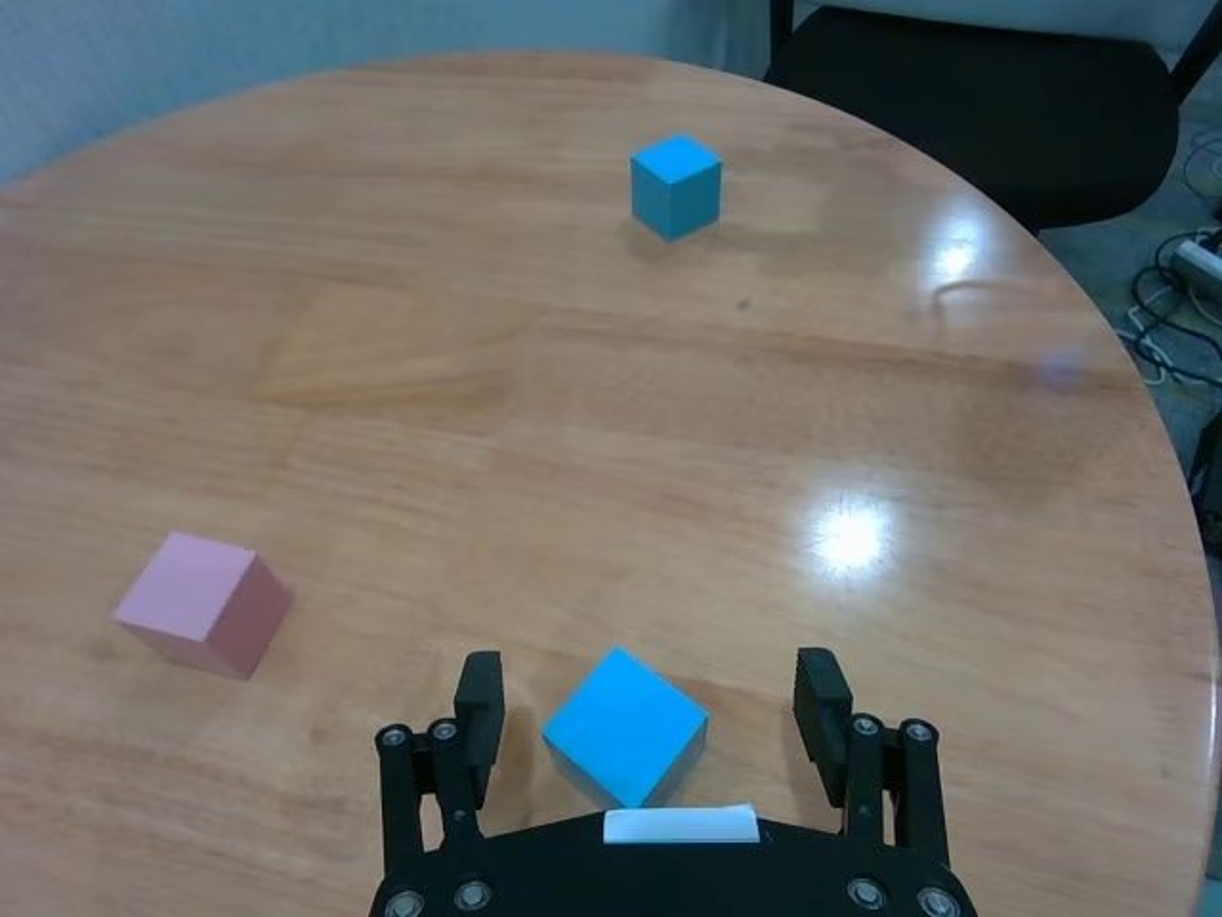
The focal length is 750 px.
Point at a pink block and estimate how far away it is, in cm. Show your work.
Pixel: (205, 602)
Endpoints: (147, 568), (270, 638)
Apparent span = √((270 − 147)² + (638 − 568)²) = 142 px
Physical span ≈ 4.1 cm
Depth = focal length × physical span / apparent span = 750 × 4.1 / 142 = 21.7 cm
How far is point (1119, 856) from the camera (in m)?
0.18
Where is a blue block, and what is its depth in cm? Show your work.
Pixel: (631, 730)
Endpoints: (587, 787), (666, 682)
Apparent span = √((666 − 587)² + (787 − 682)²) = 131 px
Physical span ≈ 3.1 cm
Depth = focal length × physical span / apparent span = 750 × 3.1 / 131 = 17.7 cm
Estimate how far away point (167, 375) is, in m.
0.31
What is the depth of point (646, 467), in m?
0.27
